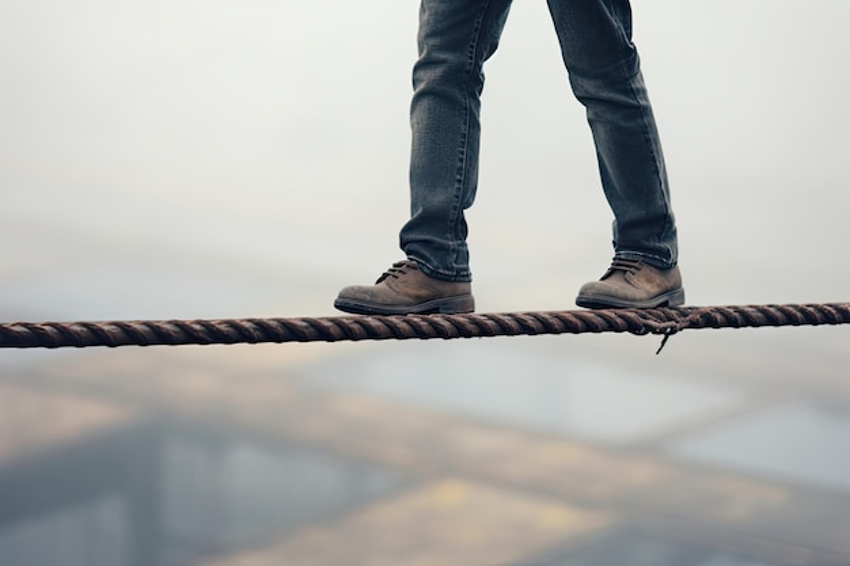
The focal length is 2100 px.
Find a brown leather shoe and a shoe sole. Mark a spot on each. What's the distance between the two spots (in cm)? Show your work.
Brown leather shoe: pixel (406, 295), depth ≈ 440.5 cm
Shoe sole: pixel (410, 308), depth ≈ 439.9 cm
Gap in the image plane ≈ 3.0 cm
Depth gap = 440.5 - 439.9 = 0.6 cm
Distance = sqrt(gap in the image plane^2 + depth gap^2) = sqrt(3.0^2 + 0.6^2) = 3.1 cm
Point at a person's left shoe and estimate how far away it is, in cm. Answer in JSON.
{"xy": [633, 287], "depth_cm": 455.8}
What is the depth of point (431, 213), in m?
4.403
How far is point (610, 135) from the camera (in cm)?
455.0
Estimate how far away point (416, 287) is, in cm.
440.7
